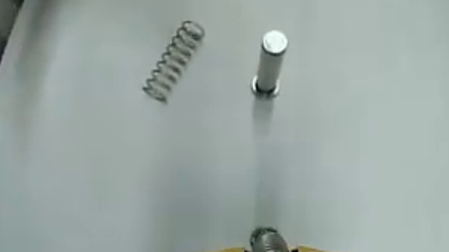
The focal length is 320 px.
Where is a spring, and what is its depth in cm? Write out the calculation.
Pixel: (189, 35)
Edges: (152, 97), (197, 22)
Apparent span = sqrt((197 - 152)^2 + (97 - 22)^2) = 87 px
True span: about 5.5 cm
Depth = focal length * true span / apparent span = 320 * 5.5 / 87 = 20.2 cm
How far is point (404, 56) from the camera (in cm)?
20.5
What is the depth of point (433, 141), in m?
0.188
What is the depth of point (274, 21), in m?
0.206
